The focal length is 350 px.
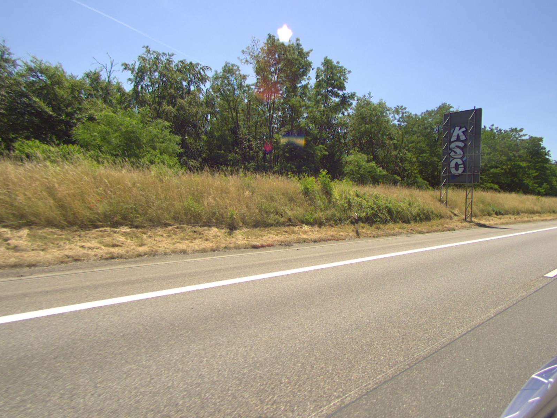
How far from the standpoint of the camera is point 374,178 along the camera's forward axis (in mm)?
42206

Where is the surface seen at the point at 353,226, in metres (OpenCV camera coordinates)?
(3.82, 0.85, 17.91)

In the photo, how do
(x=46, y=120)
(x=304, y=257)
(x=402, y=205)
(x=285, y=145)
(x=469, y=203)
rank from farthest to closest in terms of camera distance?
(x=285, y=145) > (x=469, y=203) > (x=46, y=120) > (x=402, y=205) > (x=304, y=257)

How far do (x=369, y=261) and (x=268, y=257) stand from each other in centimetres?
277

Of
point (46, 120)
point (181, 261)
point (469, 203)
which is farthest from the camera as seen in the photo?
point (469, 203)

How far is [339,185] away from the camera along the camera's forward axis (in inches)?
873

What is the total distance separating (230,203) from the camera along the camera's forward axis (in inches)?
571

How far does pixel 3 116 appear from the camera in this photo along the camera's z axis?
29045mm

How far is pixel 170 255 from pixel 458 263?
7679mm

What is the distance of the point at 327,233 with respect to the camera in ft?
50.1

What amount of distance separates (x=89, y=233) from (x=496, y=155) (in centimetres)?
7010

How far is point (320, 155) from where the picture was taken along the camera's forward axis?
3878 cm

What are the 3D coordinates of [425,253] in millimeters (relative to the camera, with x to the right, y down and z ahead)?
(4561, 1326, 10907)

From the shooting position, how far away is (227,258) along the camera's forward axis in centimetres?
958

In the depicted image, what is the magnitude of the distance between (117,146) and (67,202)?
13.7m

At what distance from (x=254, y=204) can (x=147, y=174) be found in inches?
184

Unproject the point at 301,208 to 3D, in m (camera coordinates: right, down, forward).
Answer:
(1.13, -0.01, 16.77)

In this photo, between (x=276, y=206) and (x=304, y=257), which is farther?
(x=276, y=206)

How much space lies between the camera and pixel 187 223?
12.7 metres

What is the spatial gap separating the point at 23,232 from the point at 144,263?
356 centimetres

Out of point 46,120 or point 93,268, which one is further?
point 46,120

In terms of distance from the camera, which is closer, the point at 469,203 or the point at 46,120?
the point at 46,120

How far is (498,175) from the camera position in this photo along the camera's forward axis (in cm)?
6060
